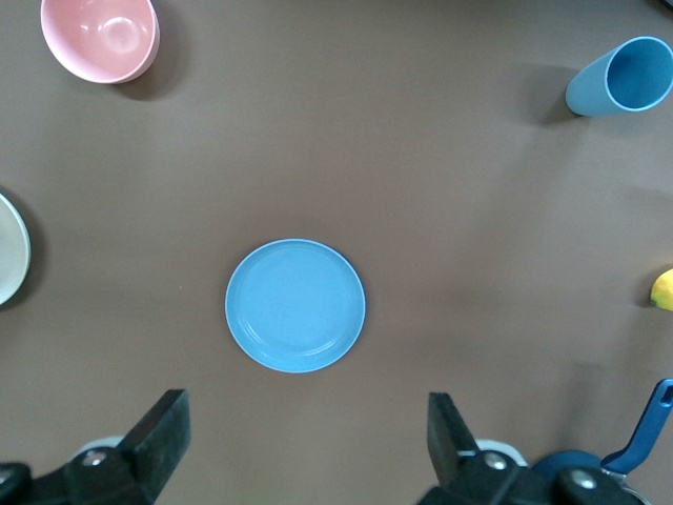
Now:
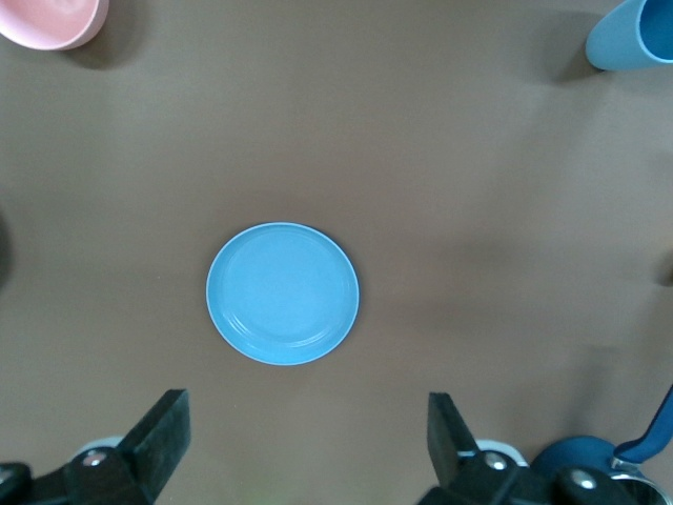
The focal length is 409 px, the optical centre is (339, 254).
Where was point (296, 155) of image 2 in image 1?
[312, 180]
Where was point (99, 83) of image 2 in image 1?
[142, 112]
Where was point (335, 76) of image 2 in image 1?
[350, 112]
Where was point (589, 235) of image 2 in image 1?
[573, 258]
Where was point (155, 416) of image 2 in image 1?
on the gripper
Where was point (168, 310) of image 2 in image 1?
[188, 318]
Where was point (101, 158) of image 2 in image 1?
[138, 177]
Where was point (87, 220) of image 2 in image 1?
[120, 232]
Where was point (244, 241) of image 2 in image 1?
[262, 255]
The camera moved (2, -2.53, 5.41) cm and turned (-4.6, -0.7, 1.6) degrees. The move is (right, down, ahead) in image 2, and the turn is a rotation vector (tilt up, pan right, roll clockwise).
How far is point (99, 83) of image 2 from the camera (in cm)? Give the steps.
Same point in image 1: (142, 112)
Lens distortion: small
With the camera's turn undone = (142, 112) rotated by (4.6, 0.7, -1.6) degrees = (138, 81)
Disparity in x = 138 - 99 = 39 px
Pixels from centre = 138 - 339 = -201 px
Depth = (focal length · move right - pixels from centre · move ahead) / disparity = (409 · 2 - (-201) · 5.41) / 39 = (818 - (-1087.41)) / 39 = 1905.41 / 39 = 48.9 cm
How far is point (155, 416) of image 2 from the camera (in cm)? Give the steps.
Same point in image 1: it moves with the camera, so can't triangulate
Depth ≈ 12.7 cm
